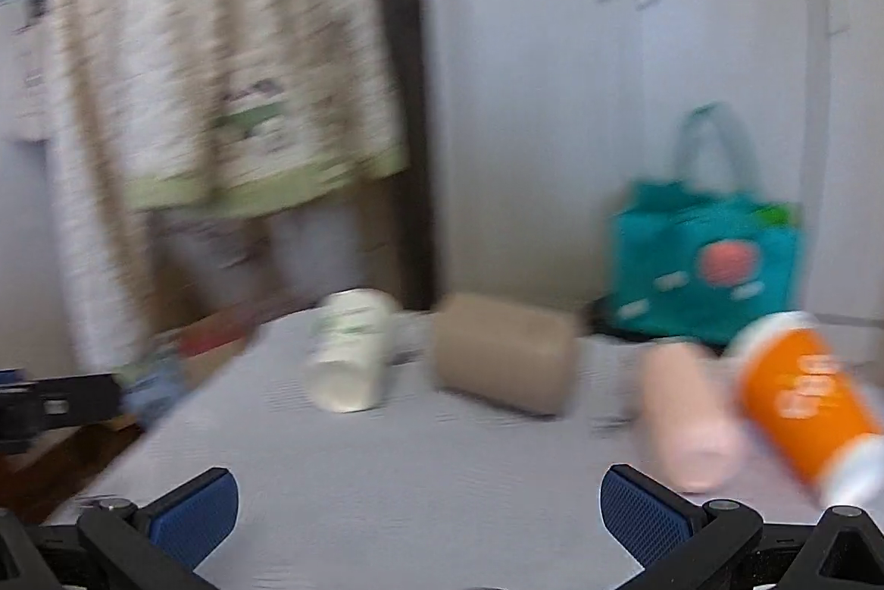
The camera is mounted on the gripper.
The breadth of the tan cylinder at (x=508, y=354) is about 0.074 metres.
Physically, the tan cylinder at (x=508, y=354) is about 0.108 metres in length.
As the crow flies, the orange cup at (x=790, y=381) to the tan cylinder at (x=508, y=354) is 0.206 metres.
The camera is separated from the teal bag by 0.799 metres.
